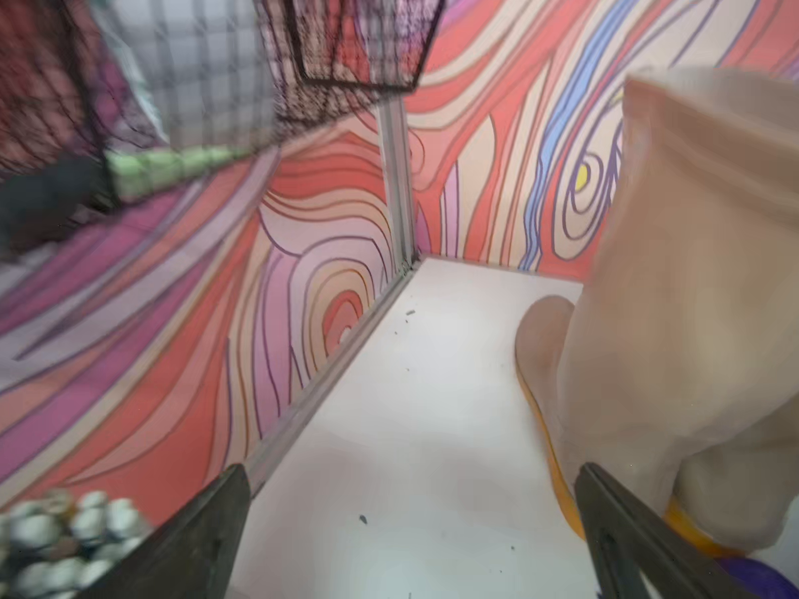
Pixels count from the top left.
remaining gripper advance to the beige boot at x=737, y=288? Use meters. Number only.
0.03
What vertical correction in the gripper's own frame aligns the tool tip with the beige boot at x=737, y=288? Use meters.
up: 0.04
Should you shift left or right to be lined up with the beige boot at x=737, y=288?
right
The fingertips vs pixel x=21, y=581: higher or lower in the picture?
higher
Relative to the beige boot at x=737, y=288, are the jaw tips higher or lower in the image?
lower
